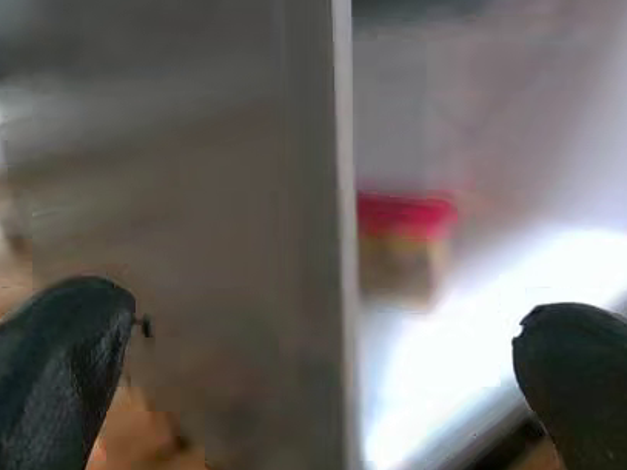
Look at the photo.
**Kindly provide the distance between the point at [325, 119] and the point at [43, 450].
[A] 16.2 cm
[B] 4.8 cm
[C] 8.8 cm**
A

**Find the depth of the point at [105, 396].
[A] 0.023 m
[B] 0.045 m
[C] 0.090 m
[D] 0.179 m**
C

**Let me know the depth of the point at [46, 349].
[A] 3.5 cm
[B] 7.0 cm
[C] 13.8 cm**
B

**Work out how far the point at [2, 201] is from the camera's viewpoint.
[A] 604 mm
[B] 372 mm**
A

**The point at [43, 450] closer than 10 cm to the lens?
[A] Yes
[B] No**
A

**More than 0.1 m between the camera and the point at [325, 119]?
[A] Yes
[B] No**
A

